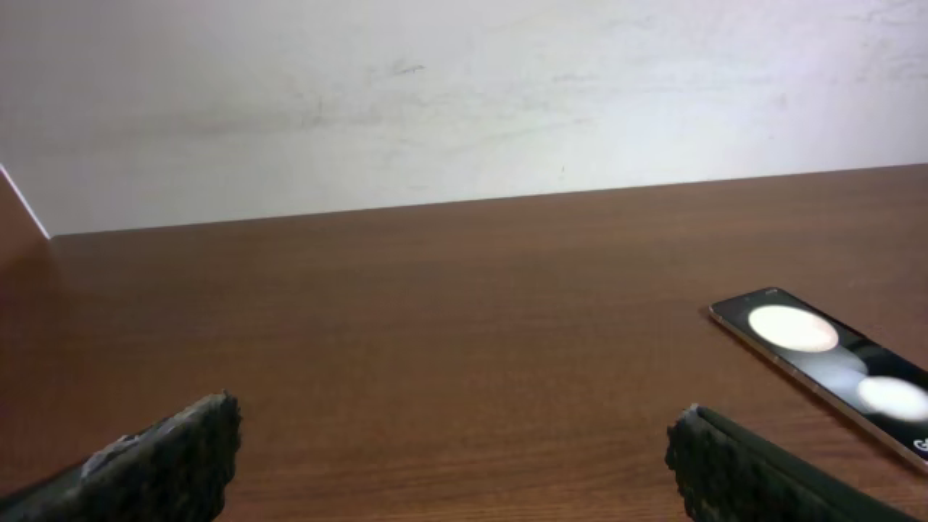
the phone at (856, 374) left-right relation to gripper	right
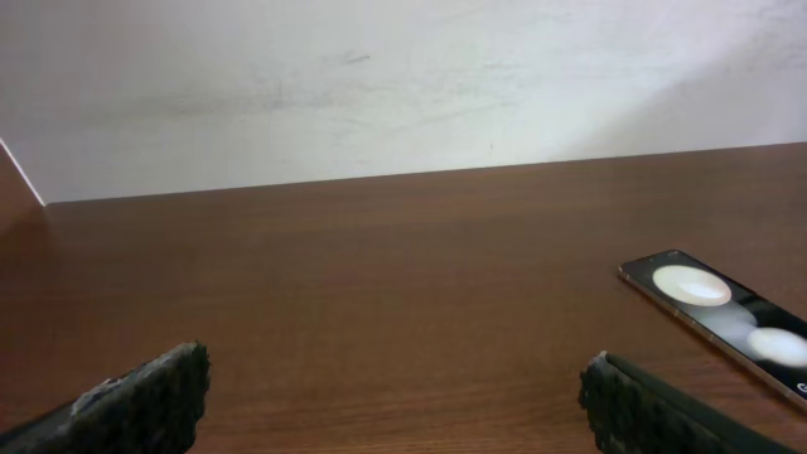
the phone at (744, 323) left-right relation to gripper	right
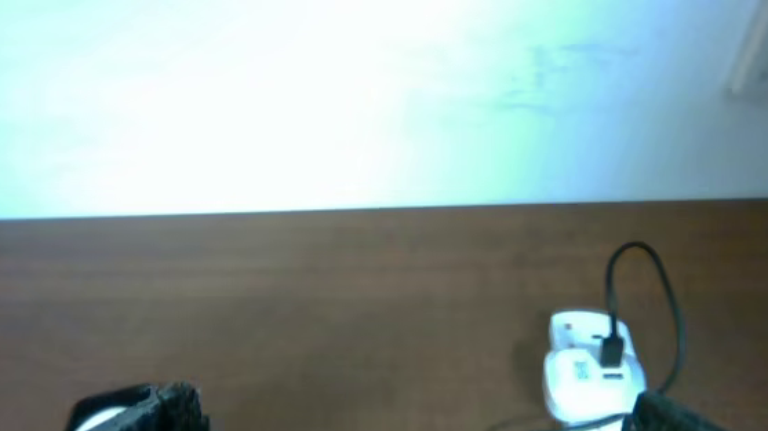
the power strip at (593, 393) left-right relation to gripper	right
